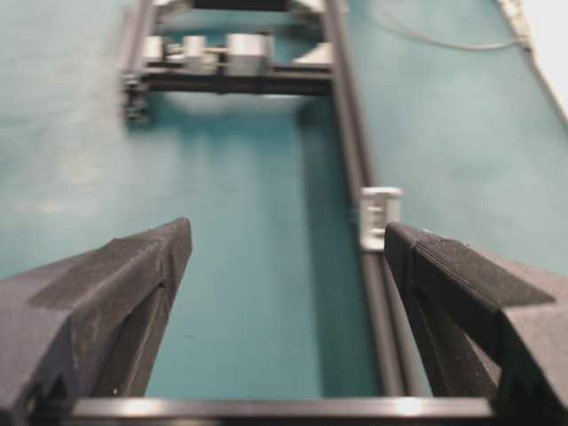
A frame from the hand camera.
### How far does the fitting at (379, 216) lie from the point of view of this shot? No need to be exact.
Roughly 14 inches

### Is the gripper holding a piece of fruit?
No, there is nothing between its fingers.

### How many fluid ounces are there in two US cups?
Two US cups equal 16 US fluid ounces.

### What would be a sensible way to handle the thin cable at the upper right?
Move it gently and avoid pulling on it or snagging it.

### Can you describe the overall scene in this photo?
Two dark gripper fingers reach in from the lower left and lower right over a teal surface. Beyond them, dark bars form a frame, with light-coloured fittings attached near the top and on the right-hand bar. A thin pale cable curves across the upper right.

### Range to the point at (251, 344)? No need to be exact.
Roughly 13 inches

